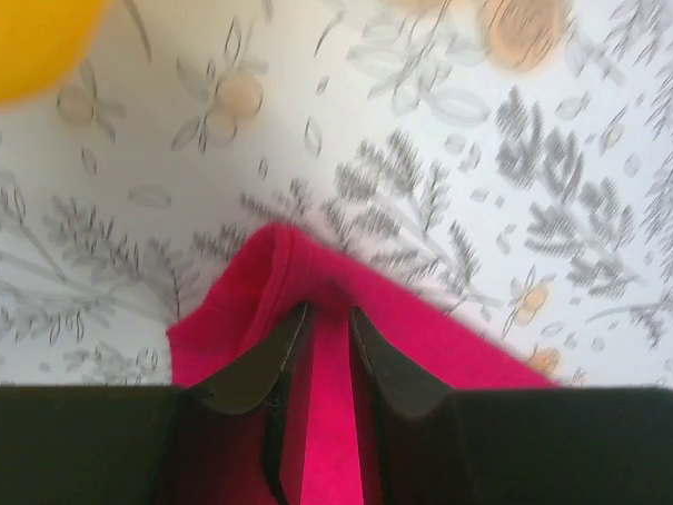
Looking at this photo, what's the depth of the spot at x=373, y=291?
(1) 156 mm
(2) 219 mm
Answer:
(1)
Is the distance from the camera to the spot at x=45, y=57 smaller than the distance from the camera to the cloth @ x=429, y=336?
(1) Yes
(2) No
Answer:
(1)
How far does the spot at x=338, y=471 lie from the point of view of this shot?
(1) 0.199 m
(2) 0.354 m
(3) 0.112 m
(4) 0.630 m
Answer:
(1)
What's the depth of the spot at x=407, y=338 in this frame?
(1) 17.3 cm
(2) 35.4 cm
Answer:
(1)
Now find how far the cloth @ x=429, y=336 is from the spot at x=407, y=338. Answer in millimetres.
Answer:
10 mm
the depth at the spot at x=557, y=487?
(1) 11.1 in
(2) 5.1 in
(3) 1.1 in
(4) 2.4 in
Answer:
(3)
